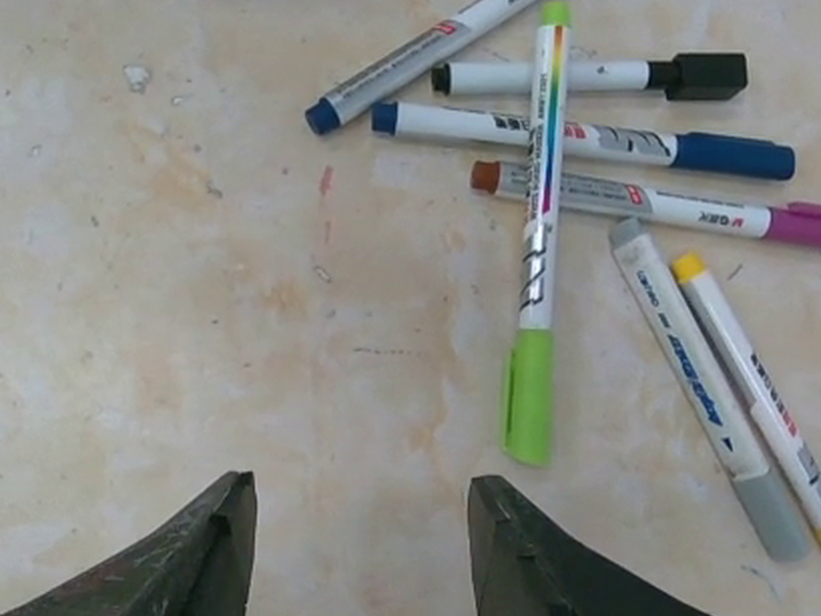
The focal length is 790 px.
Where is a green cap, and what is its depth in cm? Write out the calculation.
Location: (528, 370)
Edges: (526, 464), (528, 329)
Size in the image = √((528 − 526)² + (464 − 329)²) = 135 px
True size ≈ 4.1 cm
Distance = focal length × true size / size in the image = 790 × 4.1 / 135 = 24.0 cm
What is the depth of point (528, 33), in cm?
26.3
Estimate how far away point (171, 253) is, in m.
0.244
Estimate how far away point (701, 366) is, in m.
0.251
